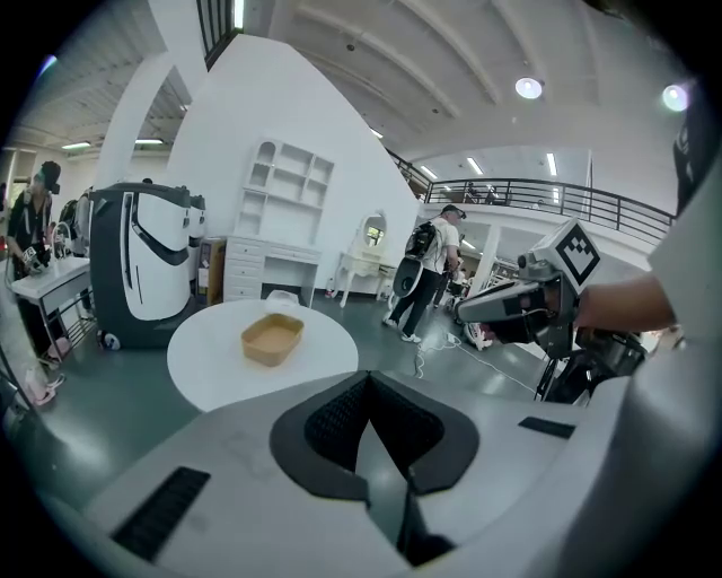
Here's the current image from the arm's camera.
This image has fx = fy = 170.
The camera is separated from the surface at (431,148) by 5149 mm.
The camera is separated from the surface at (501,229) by 3351 mm.
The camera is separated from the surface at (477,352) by 2176 mm.
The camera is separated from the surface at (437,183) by 5083 mm.
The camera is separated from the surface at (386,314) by 2613 mm.
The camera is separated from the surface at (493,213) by 3415 mm.
